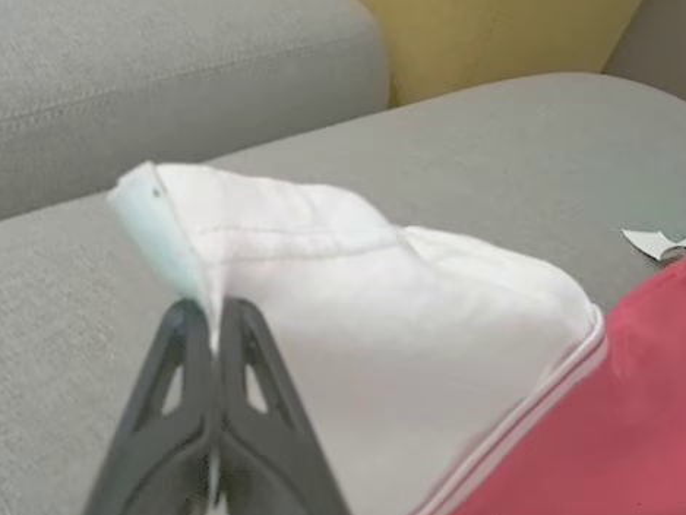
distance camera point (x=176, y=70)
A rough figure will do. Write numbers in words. twenty-one inches
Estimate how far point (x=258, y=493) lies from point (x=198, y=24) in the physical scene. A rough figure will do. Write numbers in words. twenty-two inches
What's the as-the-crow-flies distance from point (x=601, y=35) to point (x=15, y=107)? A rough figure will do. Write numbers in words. twenty-seven inches
